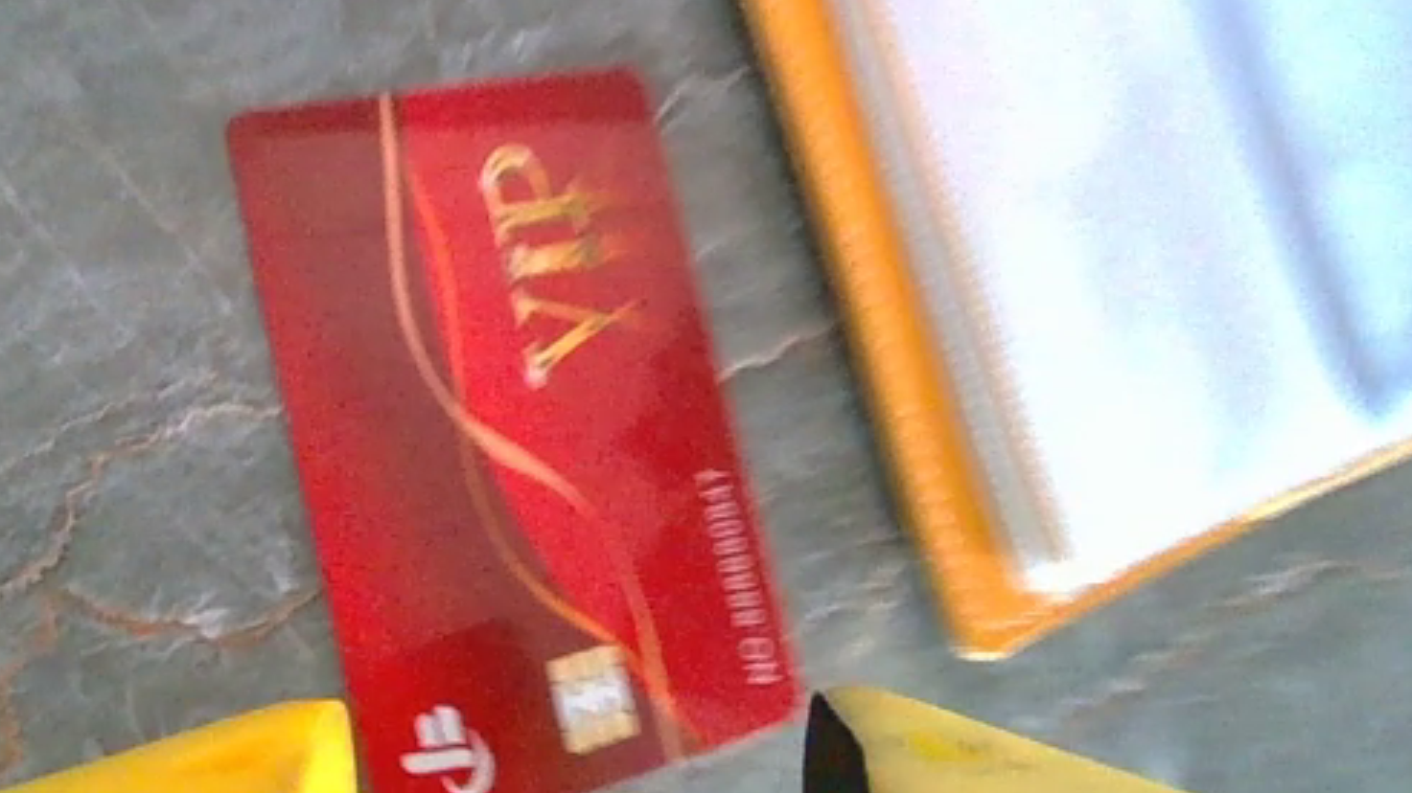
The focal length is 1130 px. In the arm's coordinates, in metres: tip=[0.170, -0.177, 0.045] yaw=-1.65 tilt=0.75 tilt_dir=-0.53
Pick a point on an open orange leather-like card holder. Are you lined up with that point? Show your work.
Open orange leather-like card holder: at (829, 173)
Where the gripper would land if lowered vertically: (459, 706)
Offset right in the image ≈ 0.046 m
Offset up in the image ≈ 0.065 m
Image right, in the arm's axes = (cos(yaw), sin(yaw)) = (cos(-1.65), sin(-1.65)) = (-0.079, -0.997)
Image up, in the arm's axes = (-sin(yaw), cos(yaw)) = (0.997, -0.079)
Move = offset right * image right + offset up * image up = 0.046 * (-0.079, -0.997) + 0.065 * (0.997, -0.079) = (0.061, -0.051) m
New position = tip + move = (0.170, -0.177) + (0.061, -0.051) = (0.231, -0.228) m
Distance to move = sqrt(0.061^2 + (-0.051)^2) = 0.080 m
Lined up (within 0.02 m)? 0.080 >= 0.02, so no
